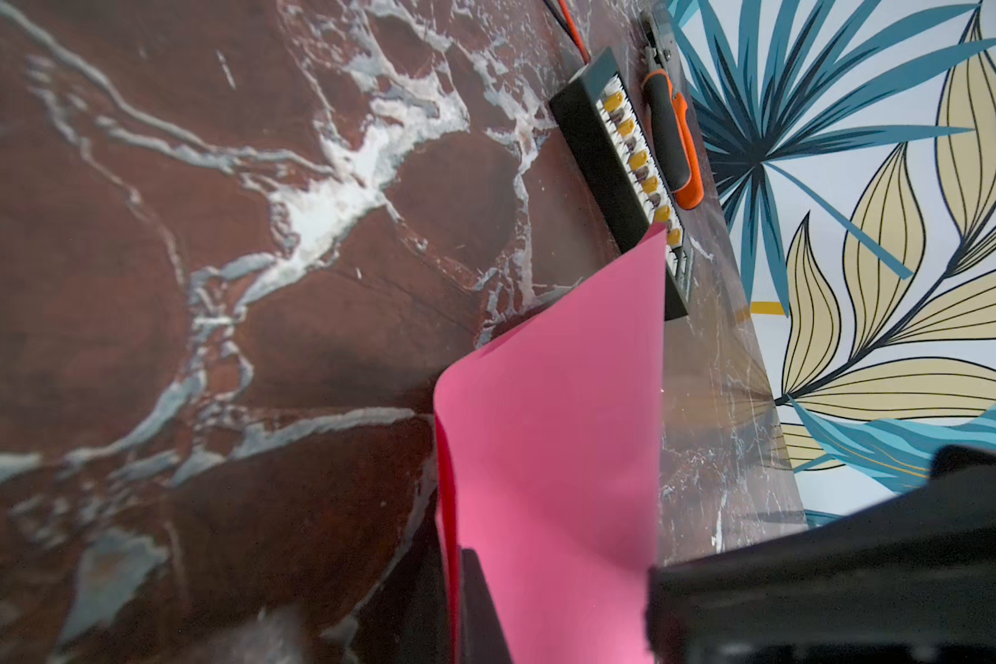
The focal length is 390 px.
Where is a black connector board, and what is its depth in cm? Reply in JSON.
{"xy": [594, 107], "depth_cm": 19.2}
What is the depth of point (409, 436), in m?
0.103
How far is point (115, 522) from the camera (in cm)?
6.1
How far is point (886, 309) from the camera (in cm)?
45.0
